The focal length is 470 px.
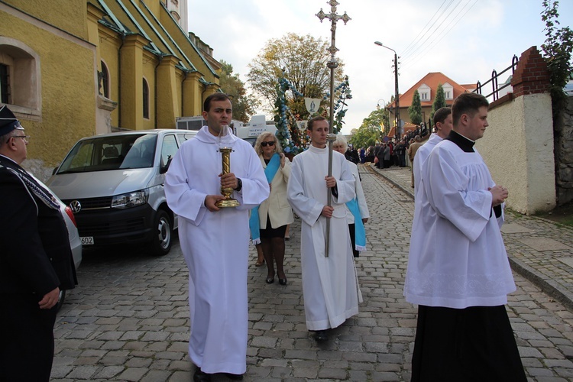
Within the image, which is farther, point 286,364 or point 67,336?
point 67,336

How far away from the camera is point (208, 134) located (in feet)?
12.7

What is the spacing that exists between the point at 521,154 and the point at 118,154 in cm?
811

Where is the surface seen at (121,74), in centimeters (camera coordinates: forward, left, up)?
(2197, 763, 540)

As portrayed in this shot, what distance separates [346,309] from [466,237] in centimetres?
175

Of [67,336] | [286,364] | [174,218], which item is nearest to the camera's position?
[286,364]

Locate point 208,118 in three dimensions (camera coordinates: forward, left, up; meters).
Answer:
(3.86, 0.64, 0.59)

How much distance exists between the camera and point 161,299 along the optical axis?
5605 millimetres

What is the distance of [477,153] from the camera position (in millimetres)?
3174

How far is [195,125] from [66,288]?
73.2 ft

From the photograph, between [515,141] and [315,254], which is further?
[515,141]

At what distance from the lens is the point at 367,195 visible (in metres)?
16.3

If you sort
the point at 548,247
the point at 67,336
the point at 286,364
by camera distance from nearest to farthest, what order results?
the point at 286,364, the point at 67,336, the point at 548,247

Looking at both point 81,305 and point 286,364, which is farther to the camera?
point 81,305

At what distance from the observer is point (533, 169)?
9.78m

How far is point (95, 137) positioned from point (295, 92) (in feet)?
12.5

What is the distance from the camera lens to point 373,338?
4.30 m

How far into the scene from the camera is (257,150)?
6.87m

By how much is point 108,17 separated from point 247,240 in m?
19.7

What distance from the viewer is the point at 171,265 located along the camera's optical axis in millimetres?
7273

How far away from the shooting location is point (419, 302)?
124 inches

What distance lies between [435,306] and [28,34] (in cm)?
1068

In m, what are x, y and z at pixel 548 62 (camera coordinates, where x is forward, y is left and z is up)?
(9.70, -5.37, 2.64)
